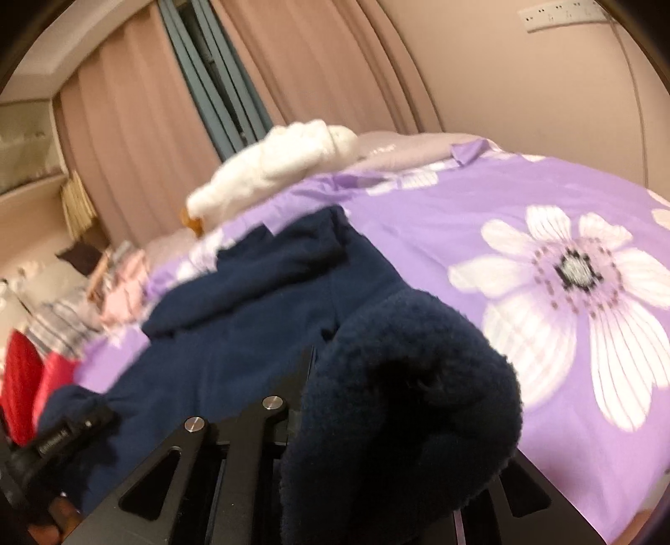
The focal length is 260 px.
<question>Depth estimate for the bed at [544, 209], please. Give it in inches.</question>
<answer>8.0 inches</answer>
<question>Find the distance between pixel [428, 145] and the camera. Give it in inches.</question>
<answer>21.0 inches</answer>
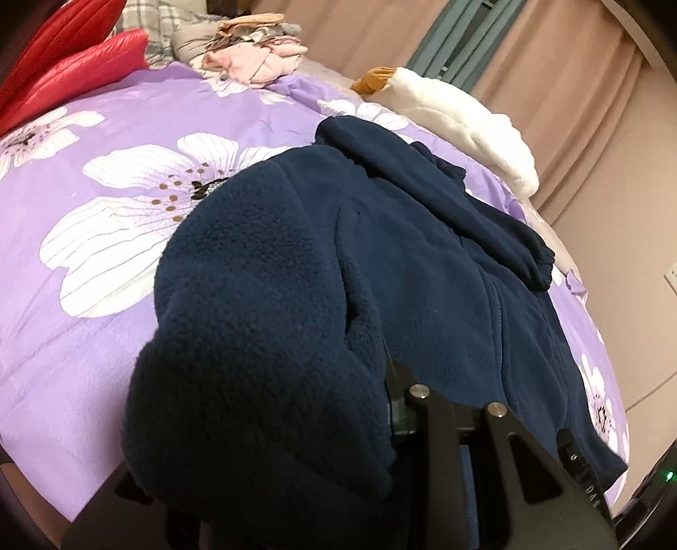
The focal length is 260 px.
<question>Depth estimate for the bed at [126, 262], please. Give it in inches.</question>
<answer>3.5 inches</answer>
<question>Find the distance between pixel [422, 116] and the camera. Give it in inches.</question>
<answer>21.0 inches</answer>
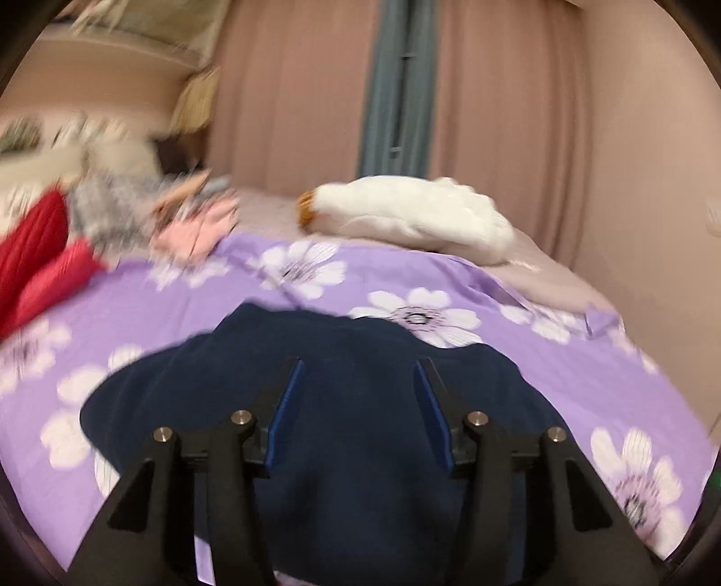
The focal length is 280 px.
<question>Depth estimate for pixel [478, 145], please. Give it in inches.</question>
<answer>42.8 inches</answer>
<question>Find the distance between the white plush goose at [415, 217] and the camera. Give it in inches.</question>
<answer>23.2 inches</answer>
